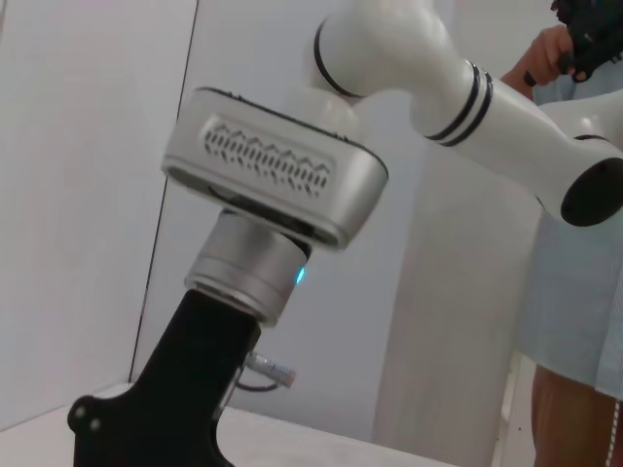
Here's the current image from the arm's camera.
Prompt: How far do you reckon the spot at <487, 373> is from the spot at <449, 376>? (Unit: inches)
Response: I'd say 4.6 in.

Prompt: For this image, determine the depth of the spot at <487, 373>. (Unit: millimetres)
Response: Depth: 1812 mm.

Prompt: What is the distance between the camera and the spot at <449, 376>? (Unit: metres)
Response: I'd estimate 1.799 m.

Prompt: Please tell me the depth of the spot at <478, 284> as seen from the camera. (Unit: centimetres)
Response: Depth: 180.7 cm.

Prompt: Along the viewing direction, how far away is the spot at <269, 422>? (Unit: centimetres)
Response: About 84.9 cm.

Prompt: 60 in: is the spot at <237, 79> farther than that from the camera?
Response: nope

